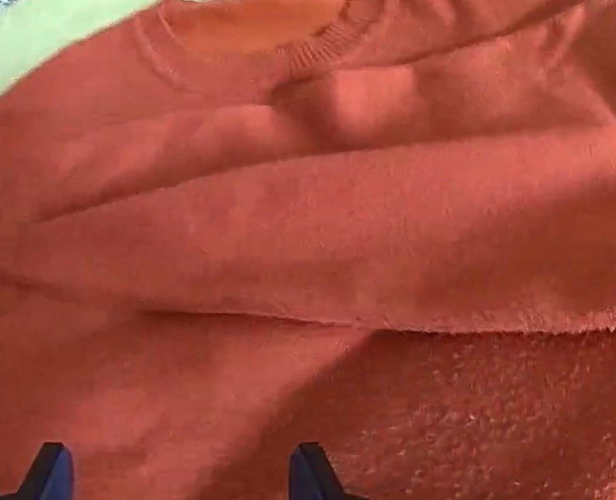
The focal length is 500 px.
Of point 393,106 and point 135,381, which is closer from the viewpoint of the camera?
point 135,381

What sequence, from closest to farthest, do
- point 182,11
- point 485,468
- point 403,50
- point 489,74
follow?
point 485,468 → point 489,74 → point 403,50 → point 182,11

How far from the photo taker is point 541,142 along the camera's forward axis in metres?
0.178

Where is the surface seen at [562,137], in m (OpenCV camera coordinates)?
(0.104, -0.048, 0.178)

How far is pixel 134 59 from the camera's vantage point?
0.323m

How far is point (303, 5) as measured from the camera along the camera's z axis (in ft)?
0.979

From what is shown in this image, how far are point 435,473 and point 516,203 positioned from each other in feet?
0.316

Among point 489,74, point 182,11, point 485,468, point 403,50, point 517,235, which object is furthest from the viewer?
point 182,11

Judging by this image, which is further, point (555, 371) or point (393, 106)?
point (393, 106)

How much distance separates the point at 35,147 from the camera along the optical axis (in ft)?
0.979

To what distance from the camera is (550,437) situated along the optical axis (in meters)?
0.120

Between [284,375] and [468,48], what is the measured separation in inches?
7.49

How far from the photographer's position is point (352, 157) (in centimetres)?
19.6

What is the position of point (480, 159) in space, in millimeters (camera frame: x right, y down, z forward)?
(67, -36, 180)

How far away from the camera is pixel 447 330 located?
0.152 m

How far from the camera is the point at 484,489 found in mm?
118

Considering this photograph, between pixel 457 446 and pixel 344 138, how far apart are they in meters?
0.152

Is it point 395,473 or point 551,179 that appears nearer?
point 395,473

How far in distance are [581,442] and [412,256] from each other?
8.2cm

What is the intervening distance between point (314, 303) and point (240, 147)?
0.380 feet

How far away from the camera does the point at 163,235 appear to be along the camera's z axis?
0.204 m

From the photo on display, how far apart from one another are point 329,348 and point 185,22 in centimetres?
26.8

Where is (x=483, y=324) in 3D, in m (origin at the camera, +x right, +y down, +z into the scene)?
(0.055, 0.021, 0.147)
